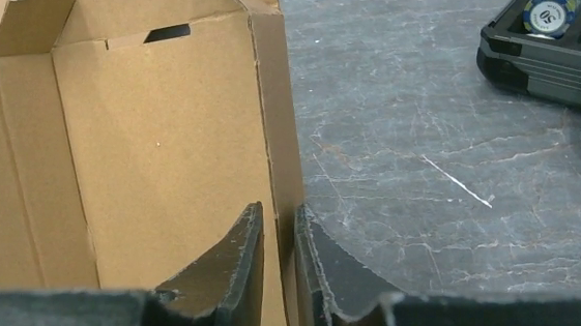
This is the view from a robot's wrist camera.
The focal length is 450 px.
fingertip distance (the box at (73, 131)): 132 mm.
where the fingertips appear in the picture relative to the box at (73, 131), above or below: Below.
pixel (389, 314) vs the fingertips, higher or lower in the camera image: Lower.
